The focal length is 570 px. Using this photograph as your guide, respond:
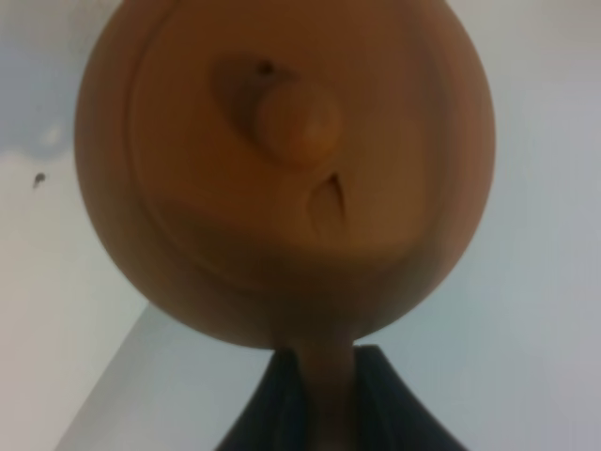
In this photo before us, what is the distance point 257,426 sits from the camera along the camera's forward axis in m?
0.087

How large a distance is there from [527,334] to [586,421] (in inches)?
3.45

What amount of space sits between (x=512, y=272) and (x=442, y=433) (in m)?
0.334

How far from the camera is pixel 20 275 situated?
26.9 cm

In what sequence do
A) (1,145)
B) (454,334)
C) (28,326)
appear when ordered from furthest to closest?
(454,334) → (28,326) → (1,145)

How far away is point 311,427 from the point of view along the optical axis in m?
0.103

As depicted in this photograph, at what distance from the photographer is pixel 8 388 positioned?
316mm

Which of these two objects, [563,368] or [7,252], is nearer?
[7,252]

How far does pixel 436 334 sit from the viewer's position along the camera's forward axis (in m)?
0.414

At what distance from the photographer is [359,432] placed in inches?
4.10

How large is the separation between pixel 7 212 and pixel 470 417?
1.149 ft

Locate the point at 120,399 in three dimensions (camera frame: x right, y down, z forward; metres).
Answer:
(-0.130, 0.123, 0.412)

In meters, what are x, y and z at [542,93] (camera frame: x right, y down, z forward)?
(0.147, -0.082, 0.353)

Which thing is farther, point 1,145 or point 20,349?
point 20,349

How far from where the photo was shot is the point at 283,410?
0.296ft

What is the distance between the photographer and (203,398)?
416mm

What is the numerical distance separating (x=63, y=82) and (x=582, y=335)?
1.208ft
